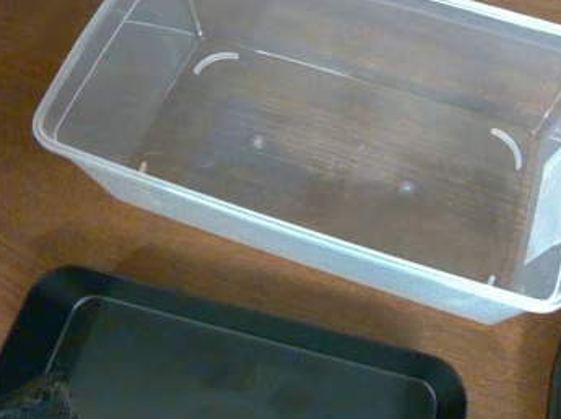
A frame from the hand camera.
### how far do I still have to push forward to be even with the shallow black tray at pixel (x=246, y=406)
The shallow black tray at pixel (x=246, y=406): 6.8 inches.

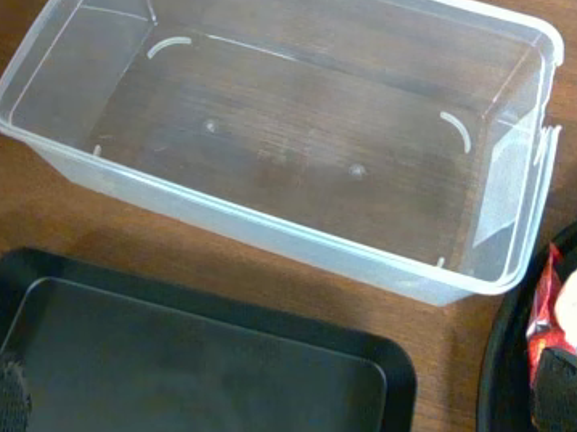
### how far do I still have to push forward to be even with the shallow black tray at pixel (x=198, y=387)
The shallow black tray at pixel (x=198, y=387): 6.8 inches.

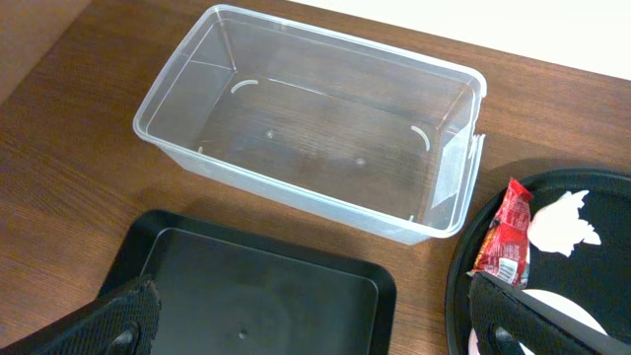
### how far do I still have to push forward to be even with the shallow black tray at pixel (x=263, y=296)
The shallow black tray at pixel (x=263, y=296): 6.7 inches.

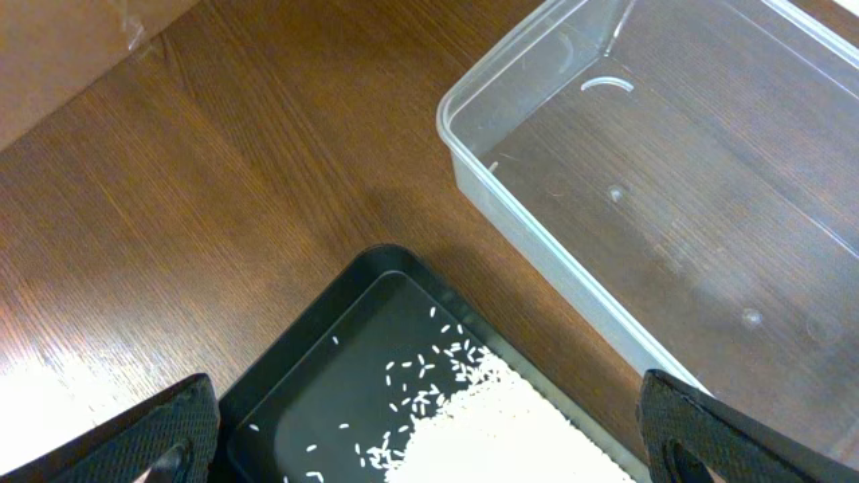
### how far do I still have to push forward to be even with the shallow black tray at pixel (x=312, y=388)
The shallow black tray at pixel (x=312, y=388): 5.7 inches.

